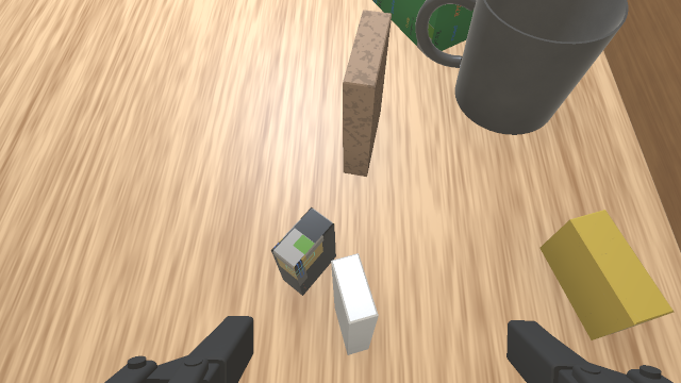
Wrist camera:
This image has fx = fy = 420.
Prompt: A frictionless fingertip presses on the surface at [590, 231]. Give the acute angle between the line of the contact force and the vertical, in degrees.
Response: 0

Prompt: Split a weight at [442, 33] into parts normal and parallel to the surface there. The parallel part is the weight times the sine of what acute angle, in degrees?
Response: 90

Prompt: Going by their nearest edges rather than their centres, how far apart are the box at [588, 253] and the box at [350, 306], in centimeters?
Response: 13

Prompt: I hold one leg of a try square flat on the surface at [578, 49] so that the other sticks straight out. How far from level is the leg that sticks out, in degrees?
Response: 2

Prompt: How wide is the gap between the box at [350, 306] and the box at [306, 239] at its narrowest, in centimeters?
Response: 2

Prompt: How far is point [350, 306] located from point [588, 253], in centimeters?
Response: 15

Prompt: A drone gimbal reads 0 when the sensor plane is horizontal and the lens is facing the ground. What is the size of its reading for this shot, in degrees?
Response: 29

